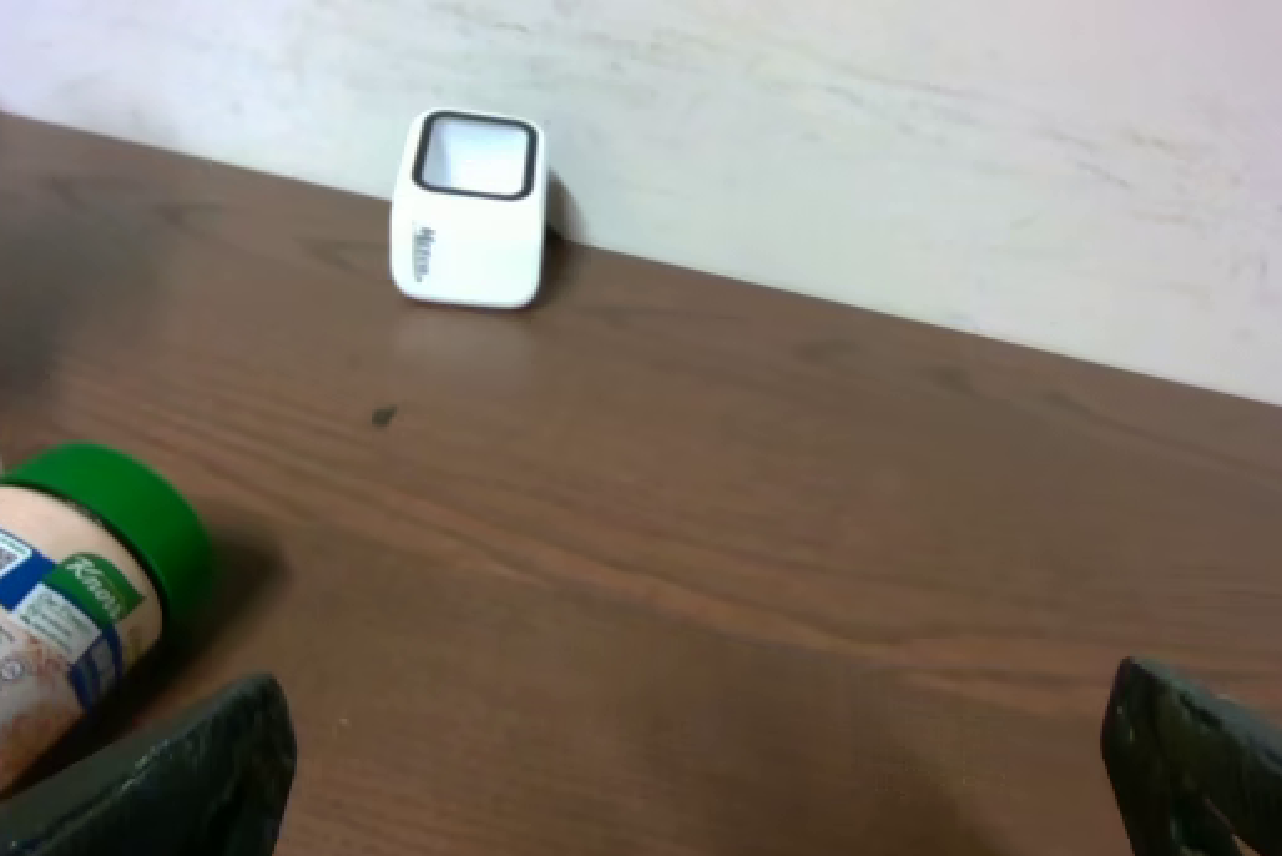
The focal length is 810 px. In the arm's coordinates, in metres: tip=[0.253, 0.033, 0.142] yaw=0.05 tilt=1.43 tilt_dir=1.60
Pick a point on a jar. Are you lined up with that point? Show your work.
Jar: pixel (51, 572)
Going straight down, the gripper lands: below the picture
Error right in the picture ≈ -0.156 m
Error up in the picture ≈ 0.097 m
Picture right, in the arm's axes = (cos(yaw), sin(yaw)) = (cos(0.05), sin(0.05)) = (0.999, 0.050)
Picture up, in the arm's axes = (-sin(yaw), cos(yaw)) = (-0.050, 0.999)
Move = error right × picture right + error up × picture up = -0.156 × (0.999, 0.050) + 0.097 × (-0.050, 0.999) = (-0.161, 0.089) m
Goal = tip + move = (0.253, 0.033) + (-0.161, 0.089) = (0.092, 0.122) m
Distance to move = √((-0.161)² + 0.089²) = 0.184 m
Lined up (within 0.02 m)? 0.184 ≥ 0.02, so no
